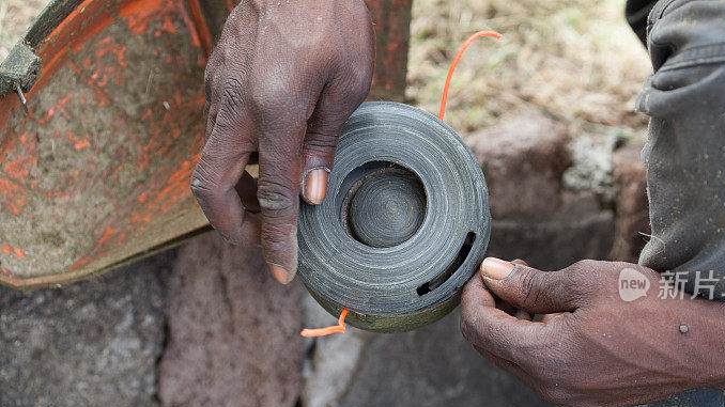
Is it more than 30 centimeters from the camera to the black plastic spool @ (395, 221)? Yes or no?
Yes.
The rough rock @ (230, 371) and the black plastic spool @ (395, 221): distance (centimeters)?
24.7
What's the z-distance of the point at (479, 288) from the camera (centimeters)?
60.1
